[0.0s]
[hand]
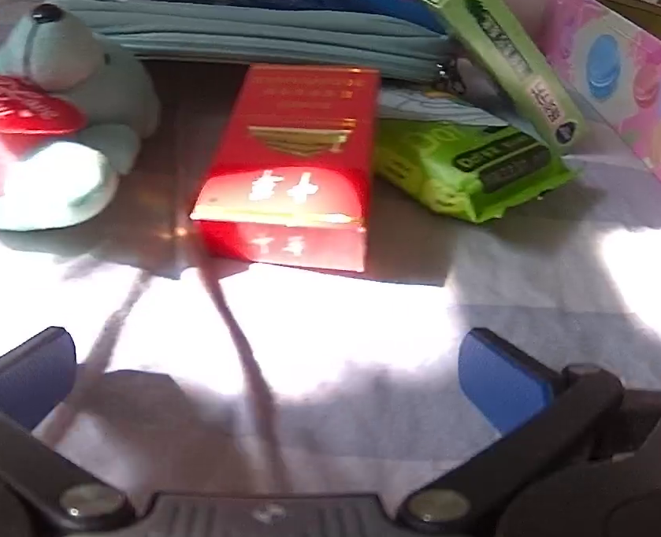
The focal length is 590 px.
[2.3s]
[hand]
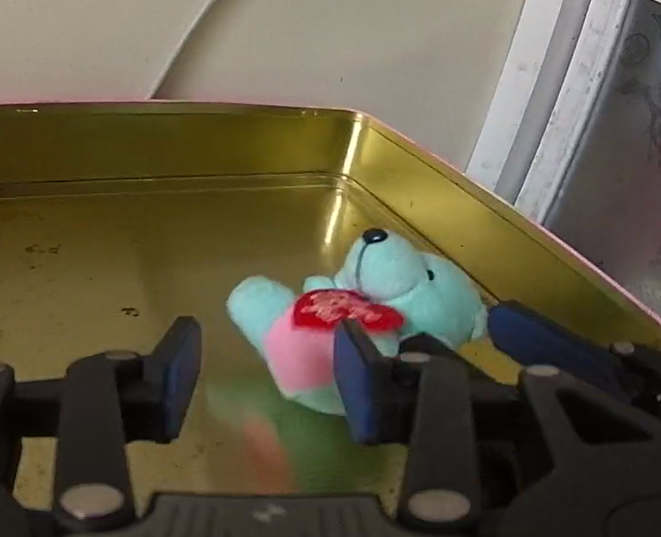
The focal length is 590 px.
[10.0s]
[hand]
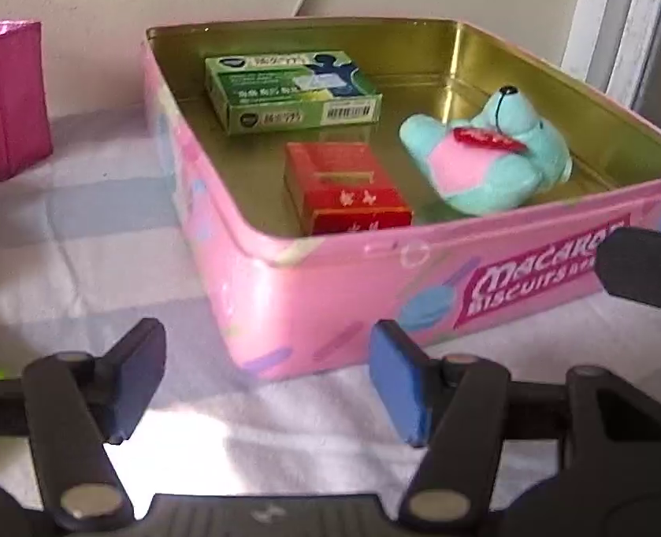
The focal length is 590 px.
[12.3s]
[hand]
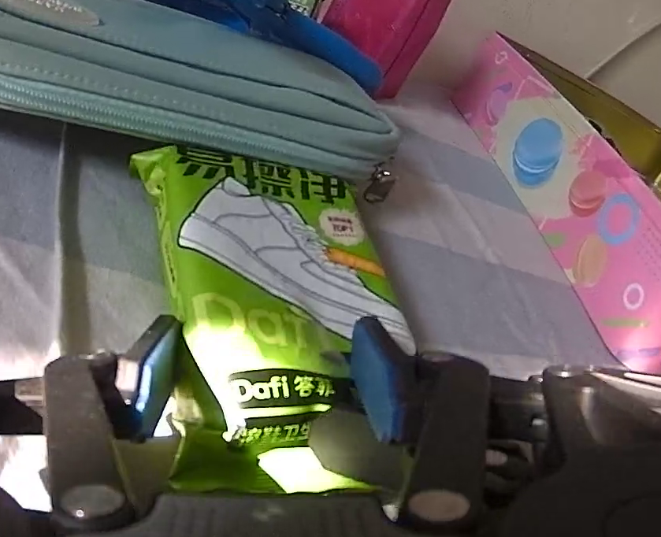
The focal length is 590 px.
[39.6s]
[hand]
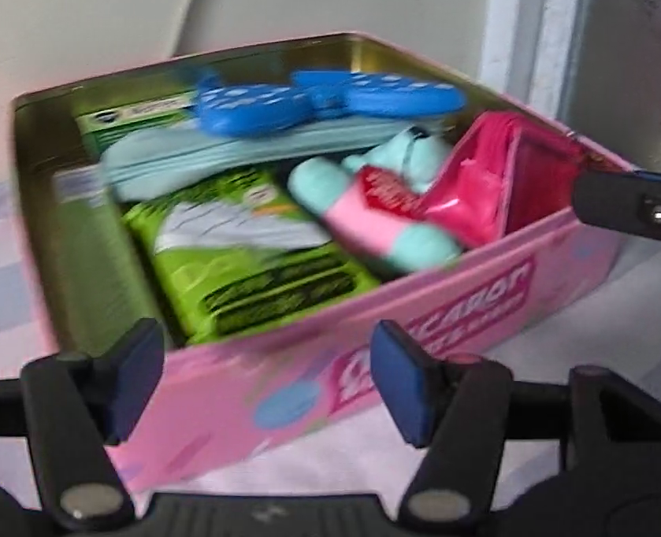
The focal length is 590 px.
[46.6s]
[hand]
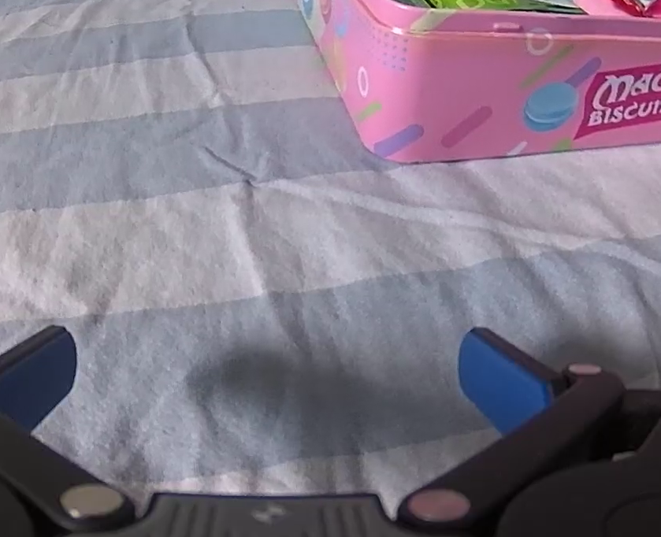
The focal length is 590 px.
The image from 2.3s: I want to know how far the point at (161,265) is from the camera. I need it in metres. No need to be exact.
0.32
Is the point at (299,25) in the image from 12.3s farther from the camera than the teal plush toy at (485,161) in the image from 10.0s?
no
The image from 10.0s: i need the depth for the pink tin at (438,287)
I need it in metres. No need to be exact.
0.24
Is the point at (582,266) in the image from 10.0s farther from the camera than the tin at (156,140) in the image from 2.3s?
no
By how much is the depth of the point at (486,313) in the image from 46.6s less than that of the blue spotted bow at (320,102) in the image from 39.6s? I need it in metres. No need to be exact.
0.12
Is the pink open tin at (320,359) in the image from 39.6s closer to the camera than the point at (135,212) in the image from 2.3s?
yes
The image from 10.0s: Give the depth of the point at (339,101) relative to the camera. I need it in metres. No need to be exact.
0.42
